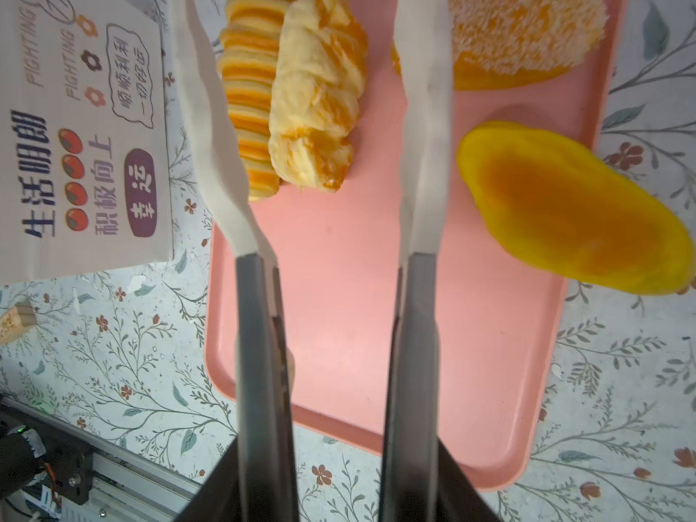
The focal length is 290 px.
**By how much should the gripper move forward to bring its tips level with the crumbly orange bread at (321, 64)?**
5.5 inches

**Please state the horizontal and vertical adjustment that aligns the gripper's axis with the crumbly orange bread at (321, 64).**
0.3 inches to the left and 4.1 inches up

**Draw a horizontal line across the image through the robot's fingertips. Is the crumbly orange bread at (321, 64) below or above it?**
Above

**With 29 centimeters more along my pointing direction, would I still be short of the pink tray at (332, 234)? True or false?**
False

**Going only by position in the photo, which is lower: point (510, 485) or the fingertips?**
Point (510, 485)

